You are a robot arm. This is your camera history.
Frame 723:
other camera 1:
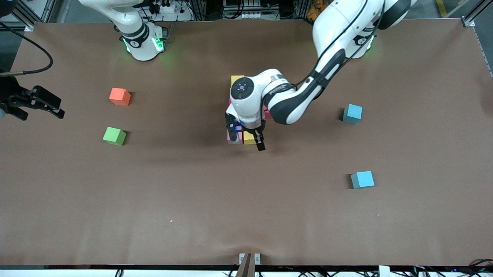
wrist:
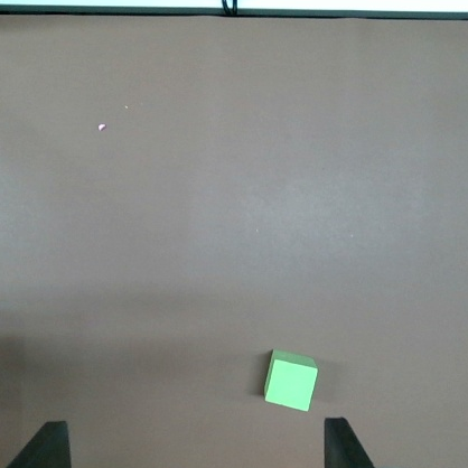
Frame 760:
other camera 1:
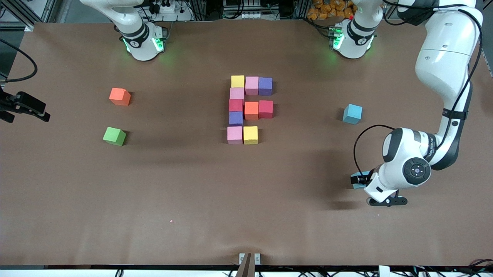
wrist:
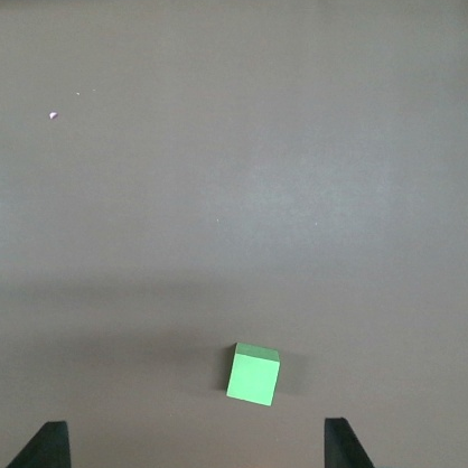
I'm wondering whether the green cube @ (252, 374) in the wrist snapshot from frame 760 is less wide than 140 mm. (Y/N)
Y
